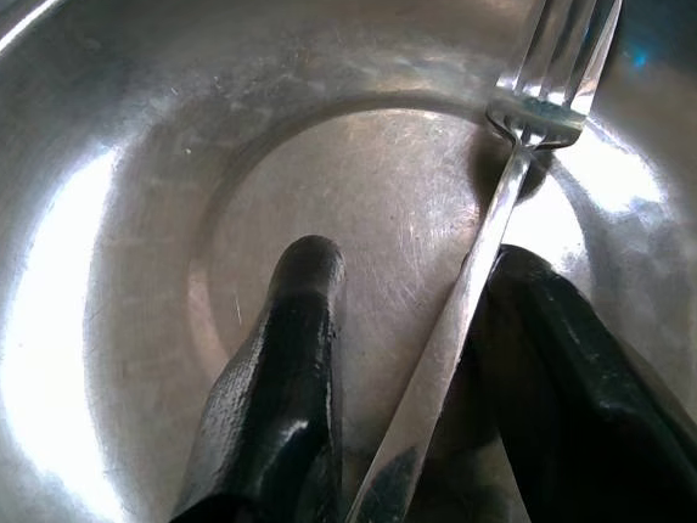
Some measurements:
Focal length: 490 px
<question>How far off is point [492, 22] from whoever took this picture? Reply in plain English.</question>
<answer>Looks like 12.6 centimeters.</answer>
<question>What's the distance to point [149, 204] from the camera position? Reply in plain English.</question>
<answer>Approximately 11.8 centimeters.</answer>
<question>Measure the straight-line distance from point [149, 204] to point [76, 454]. Reply in plain English.</question>
<answer>Roughly 5.7 centimeters.</answer>
<question>How much farther from the camera is point [569, 269] than point [551, 392]? Reply in plain English.</question>
<answer>Just about 4.9 centimeters.</answer>
<question>Where along the depth axis is point [105, 273], counting from the camera? Reply in plain English.</question>
<answer>Point [105, 273] sits about 11.1 centimeters away.</answer>
